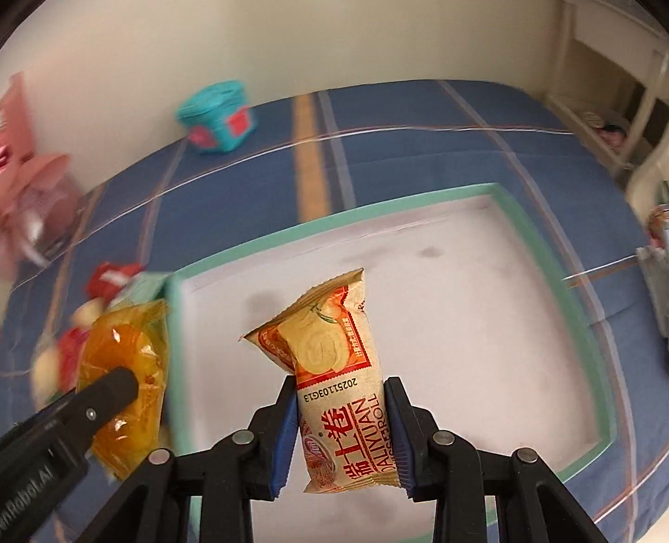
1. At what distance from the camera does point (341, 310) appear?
4.1 inches
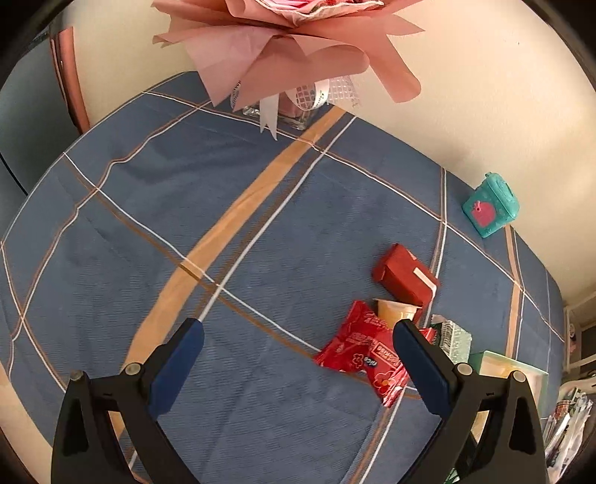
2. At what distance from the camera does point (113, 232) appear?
7.4 inches
